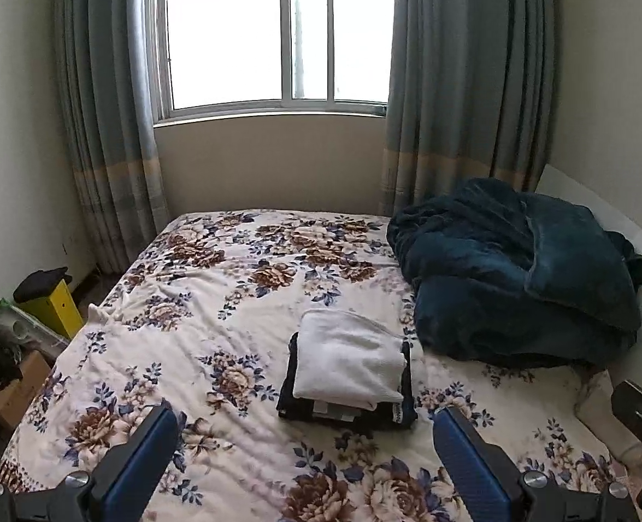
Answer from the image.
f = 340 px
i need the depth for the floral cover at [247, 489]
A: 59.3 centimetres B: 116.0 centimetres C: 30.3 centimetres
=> A
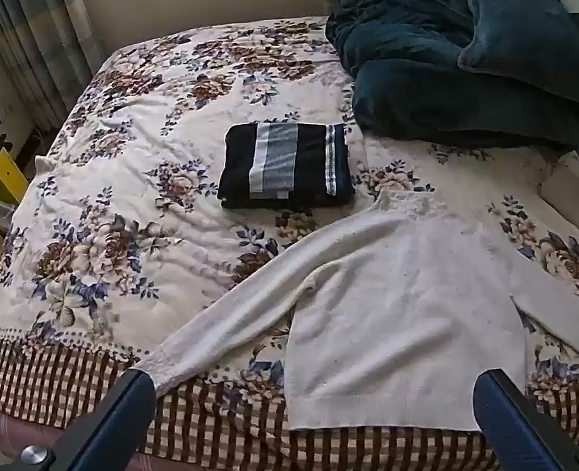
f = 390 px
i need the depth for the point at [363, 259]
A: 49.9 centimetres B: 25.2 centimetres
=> A
